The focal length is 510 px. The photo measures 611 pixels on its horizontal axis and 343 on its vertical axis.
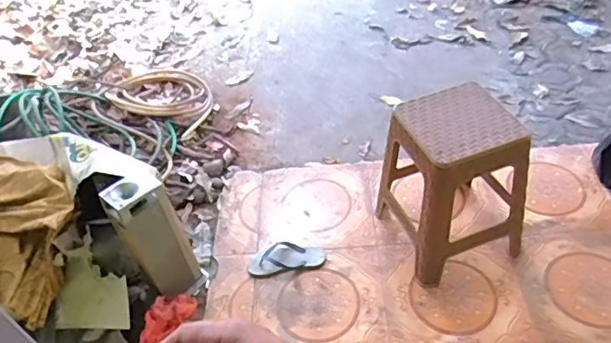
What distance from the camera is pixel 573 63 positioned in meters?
2.267

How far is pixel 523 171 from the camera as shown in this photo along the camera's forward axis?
134.1 cm

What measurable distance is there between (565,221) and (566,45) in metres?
1.086

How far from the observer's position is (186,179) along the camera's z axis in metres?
1.909

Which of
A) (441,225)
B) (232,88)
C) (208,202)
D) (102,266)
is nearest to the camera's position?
(441,225)

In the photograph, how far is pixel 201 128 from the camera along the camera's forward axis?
84.78 inches

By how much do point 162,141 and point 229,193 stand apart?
0.386 metres

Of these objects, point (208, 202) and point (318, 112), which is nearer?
point (208, 202)

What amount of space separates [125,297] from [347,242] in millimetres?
700

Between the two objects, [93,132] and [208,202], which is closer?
[208,202]

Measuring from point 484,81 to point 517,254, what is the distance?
0.955 metres

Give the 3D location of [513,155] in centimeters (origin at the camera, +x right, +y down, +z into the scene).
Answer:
(52.0, -4.0, 128.2)

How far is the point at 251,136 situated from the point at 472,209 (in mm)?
936

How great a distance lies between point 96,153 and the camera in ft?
5.031

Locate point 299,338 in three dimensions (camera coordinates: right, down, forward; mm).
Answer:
(-18, 478, 1471)

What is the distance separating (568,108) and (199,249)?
152.1 centimetres

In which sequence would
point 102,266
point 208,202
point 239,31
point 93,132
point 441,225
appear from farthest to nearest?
point 239,31 > point 93,132 > point 208,202 > point 102,266 > point 441,225

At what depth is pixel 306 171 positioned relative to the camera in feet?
6.308

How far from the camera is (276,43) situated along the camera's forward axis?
2.667 m

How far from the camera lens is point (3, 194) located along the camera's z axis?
4.901 ft

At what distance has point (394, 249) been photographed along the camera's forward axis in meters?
1.636

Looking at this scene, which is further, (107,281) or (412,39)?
(412,39)

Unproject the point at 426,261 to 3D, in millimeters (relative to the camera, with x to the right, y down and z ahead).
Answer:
(343, 255, 1461)
